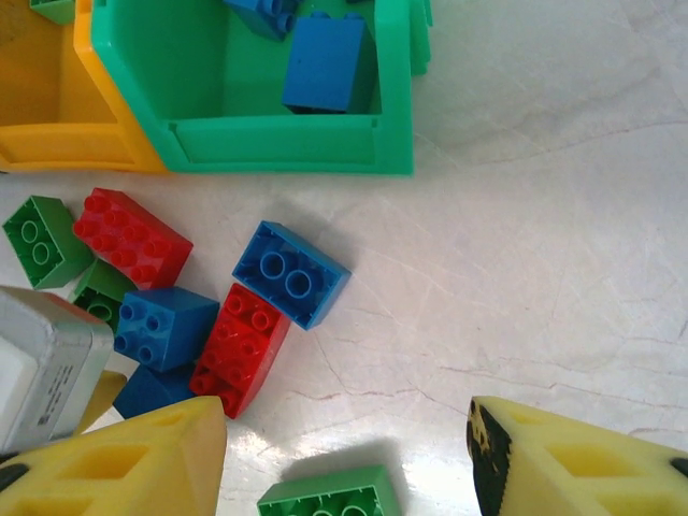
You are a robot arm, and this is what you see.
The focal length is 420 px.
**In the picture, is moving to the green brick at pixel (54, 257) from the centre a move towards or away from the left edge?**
towards

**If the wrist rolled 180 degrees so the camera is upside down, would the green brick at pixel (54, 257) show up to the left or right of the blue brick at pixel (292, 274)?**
right

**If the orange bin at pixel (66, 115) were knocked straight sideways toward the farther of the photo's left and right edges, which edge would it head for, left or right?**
right

